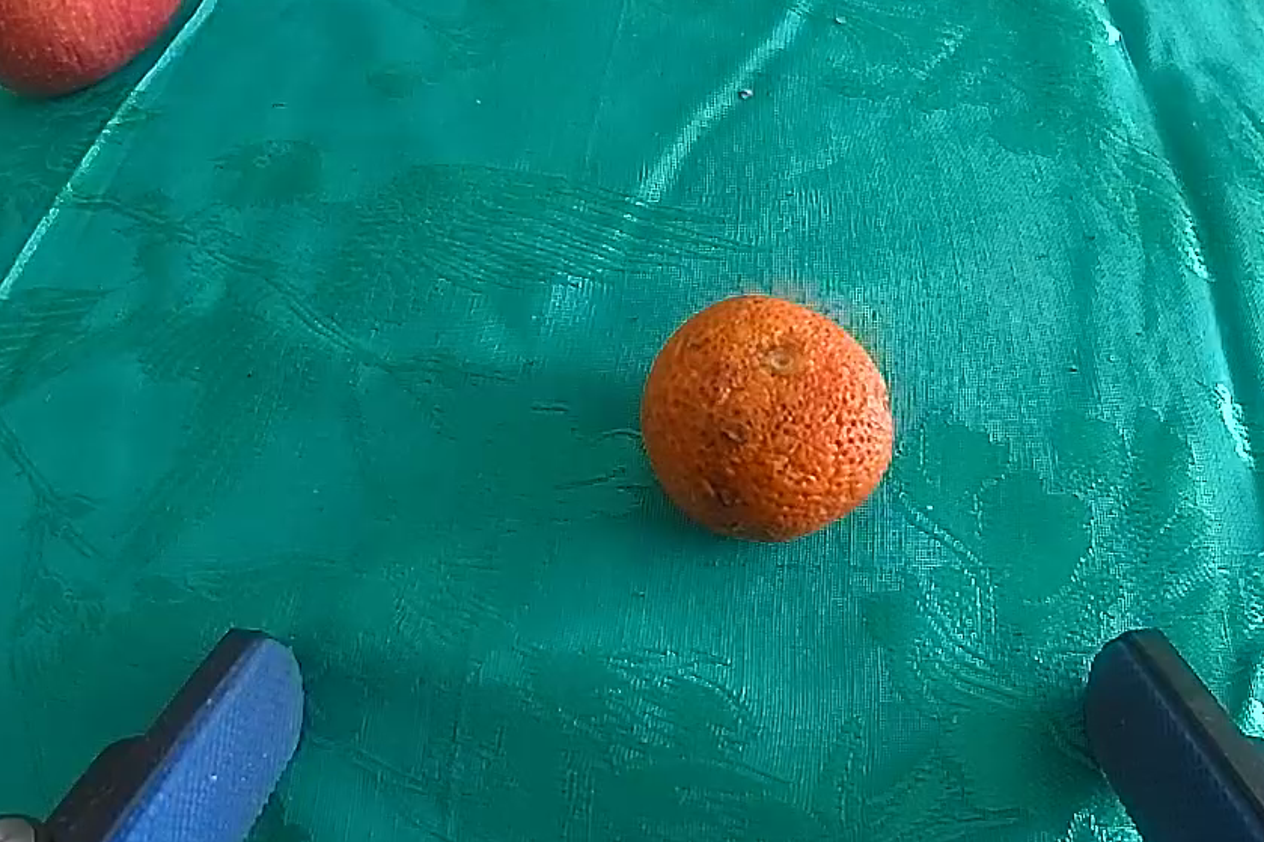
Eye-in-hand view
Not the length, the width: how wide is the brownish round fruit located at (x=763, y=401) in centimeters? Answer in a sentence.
A gripper closing on the brownish round fruit located at (x=763, y=401) needs an opening of about 3.1 centimetres.
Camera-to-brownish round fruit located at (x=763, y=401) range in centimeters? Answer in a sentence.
As far as I can tell, the brownish round fruit located at (x=763, y=401) is 11.0 centimetres from the camera.
